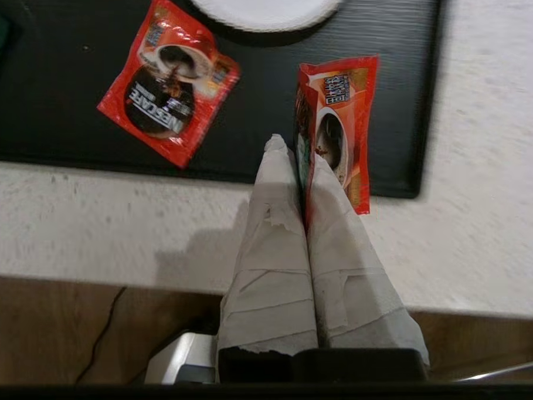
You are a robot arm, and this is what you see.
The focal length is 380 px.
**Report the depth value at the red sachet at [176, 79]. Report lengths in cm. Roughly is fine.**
21 cm

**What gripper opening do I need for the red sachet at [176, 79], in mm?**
60 mm

